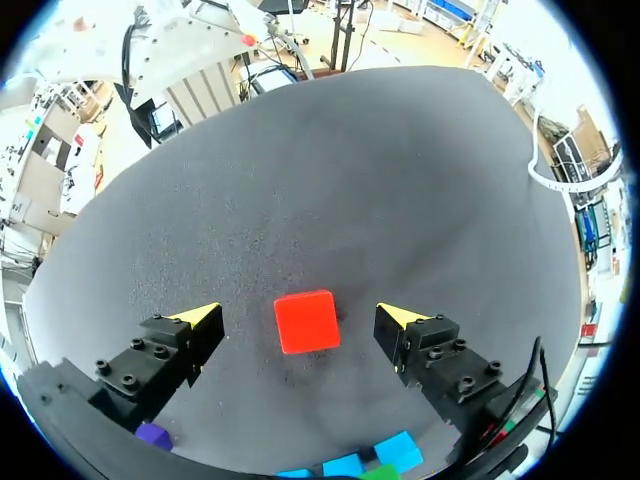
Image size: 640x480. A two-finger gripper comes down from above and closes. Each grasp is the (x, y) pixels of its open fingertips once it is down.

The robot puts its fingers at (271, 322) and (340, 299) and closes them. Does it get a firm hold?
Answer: Yes

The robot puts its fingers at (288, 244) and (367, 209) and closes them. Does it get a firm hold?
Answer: No

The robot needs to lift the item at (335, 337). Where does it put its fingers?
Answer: [[265, 321], [349, 309]]

